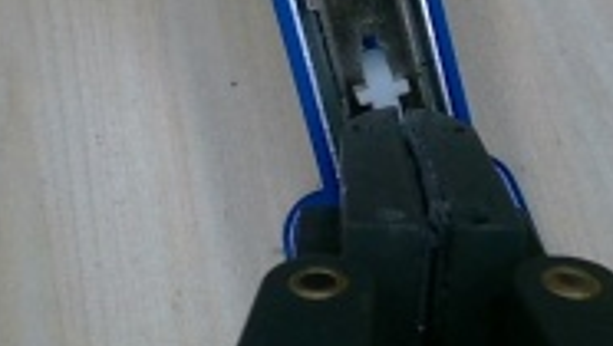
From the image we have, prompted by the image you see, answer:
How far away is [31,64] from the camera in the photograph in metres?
0.17

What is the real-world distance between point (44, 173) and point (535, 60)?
0.11 metres

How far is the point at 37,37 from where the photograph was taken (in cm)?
17.4

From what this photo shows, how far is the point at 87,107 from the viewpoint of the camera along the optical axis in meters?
0.17

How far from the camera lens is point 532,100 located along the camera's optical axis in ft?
0.51

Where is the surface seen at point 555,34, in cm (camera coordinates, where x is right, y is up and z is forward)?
(5.7, 3.2, 16.0)

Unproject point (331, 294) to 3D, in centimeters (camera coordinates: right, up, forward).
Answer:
(0.3, -1.2, 7.1)

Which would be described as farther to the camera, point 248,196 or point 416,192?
point 248,196

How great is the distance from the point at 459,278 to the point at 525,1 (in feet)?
0.35

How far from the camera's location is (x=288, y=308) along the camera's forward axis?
0.07 meters

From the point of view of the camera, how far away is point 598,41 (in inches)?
6.23

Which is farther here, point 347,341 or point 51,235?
point 51,235

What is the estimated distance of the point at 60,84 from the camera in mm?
170

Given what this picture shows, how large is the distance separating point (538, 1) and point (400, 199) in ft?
0.33

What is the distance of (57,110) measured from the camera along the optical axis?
16.8cm

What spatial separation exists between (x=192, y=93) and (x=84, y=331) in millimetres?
56

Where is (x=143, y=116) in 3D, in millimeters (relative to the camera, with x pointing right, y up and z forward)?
(-37, 13, 165)

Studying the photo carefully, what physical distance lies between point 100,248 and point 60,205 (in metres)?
0.01

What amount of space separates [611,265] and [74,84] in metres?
0.13

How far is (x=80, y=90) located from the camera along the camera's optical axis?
0.17 m

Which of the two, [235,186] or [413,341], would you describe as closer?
[413,341]
